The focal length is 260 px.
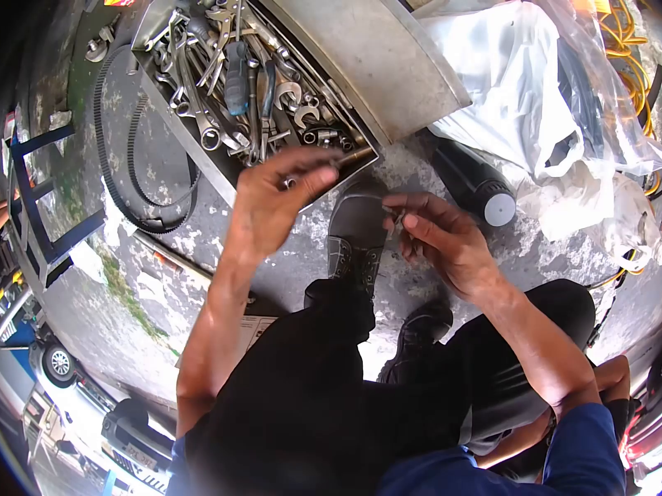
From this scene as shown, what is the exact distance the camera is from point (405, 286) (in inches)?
22.38

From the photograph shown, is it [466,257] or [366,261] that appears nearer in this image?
[466,257]

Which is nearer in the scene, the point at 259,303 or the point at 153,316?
the point at 259,303

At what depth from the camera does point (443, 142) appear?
37.4 cm

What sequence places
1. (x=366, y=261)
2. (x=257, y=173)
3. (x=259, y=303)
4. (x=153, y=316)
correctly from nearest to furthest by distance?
(x=257, y=173) < (x=366, y=261) < (x=259, y=303) < (x=153, y=316)

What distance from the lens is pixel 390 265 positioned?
0.549 meters

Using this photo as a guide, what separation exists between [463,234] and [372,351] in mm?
570

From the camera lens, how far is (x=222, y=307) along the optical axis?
26.2 cm

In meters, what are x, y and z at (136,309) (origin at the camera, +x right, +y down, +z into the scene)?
(-0.840, 0.253, 0.837)

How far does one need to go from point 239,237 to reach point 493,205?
0.250 meters

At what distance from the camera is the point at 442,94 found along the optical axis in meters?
0.259

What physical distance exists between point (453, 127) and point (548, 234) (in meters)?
0.226

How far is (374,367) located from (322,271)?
398 millimetres

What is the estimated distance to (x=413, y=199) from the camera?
26.0 cm

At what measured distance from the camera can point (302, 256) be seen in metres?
0.565

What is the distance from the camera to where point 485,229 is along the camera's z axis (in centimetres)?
46.0

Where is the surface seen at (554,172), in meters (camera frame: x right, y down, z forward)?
(0.321, -0.113, 0.253)

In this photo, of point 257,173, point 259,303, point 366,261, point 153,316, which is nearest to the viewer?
point 257,173

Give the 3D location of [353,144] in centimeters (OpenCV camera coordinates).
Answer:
(3.1, -15.2, 35.5)

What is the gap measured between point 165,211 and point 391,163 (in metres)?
0.550

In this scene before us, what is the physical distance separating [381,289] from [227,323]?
0.387m

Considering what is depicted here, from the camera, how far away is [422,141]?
39.4cm

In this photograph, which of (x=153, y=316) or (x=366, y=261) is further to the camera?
(x=153, y=316)
